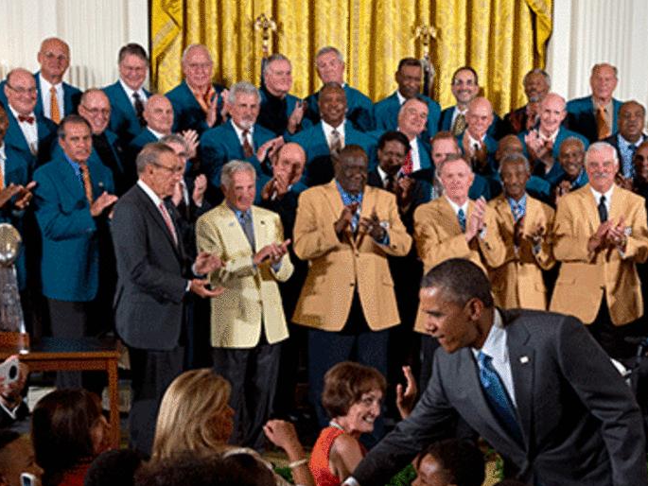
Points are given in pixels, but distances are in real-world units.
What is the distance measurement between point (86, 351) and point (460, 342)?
8.87 ft

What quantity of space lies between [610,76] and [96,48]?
3.81 m

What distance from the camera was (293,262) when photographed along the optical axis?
7.27 meters

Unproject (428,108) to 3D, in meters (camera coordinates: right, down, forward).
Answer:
(0.76, -0.98, 7.76)

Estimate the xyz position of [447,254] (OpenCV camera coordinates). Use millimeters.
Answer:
(748, 71, 6417)

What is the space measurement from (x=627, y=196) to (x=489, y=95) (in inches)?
97.5

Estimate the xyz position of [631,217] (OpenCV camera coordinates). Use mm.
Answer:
(1983, -163, 6788)

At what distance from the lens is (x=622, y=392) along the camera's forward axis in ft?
10.8

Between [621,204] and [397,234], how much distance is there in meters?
1.50

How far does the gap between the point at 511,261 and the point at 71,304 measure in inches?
108

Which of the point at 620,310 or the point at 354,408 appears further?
the point at 620,310

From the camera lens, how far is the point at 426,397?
3.67 m

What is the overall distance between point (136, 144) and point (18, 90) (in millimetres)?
786

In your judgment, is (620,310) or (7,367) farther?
(620,310)

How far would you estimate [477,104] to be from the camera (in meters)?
7.36

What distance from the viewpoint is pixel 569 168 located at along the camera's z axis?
712 centimetres

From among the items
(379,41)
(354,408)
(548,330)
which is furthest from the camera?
(379,41)

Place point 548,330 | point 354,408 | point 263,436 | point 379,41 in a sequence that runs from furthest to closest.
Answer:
point 379,41
point 263,436
point 354,408
point 548,330

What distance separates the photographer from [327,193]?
6560mm

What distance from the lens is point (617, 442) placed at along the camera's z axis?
10.7 feet

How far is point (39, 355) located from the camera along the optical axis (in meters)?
5.32

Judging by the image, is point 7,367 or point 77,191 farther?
point 77,191

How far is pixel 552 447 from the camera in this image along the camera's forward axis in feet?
11.4
